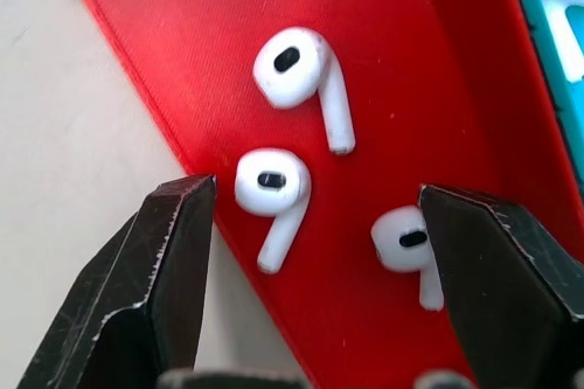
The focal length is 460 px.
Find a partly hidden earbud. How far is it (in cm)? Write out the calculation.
Pixel: (272, 178)
Edges: (272, 148), (272, 272)
Size in pixels = 272 - 148 = 124 px
Real size ~ 3.0 cm
Distance from the camera = focal length * real size / size in pixels = 460 * 3.0 / 124 = 11.1 cm
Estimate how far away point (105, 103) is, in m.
0.109
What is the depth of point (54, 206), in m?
0.112
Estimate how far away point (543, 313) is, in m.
0.062
